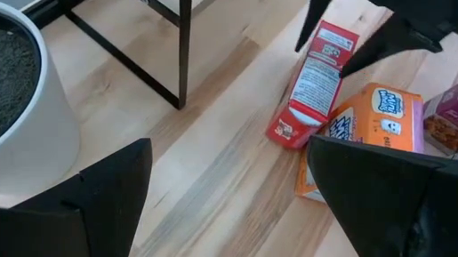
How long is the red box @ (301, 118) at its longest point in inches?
5.5 inches
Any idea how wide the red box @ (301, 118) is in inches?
1.5 inches
